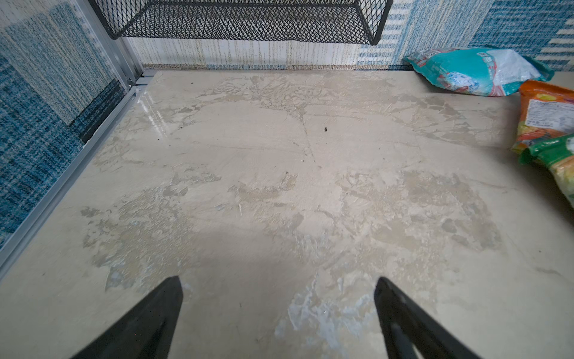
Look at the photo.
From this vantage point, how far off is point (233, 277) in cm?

15.8 centimetres

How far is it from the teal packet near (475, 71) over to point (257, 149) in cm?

32.9 centimetres

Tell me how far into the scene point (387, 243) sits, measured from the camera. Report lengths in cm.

17.4 centimetres

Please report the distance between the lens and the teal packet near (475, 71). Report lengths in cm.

28.6 centimetres

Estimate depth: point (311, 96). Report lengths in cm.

30.8 centimetres

